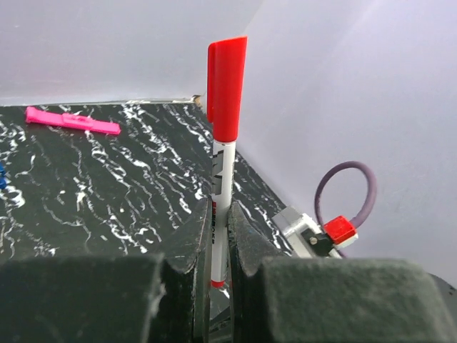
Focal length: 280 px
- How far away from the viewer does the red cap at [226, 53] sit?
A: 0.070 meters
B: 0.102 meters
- B: 0.102 meters
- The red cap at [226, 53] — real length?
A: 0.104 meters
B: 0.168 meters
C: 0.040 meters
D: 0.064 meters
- C: 0.040 meters
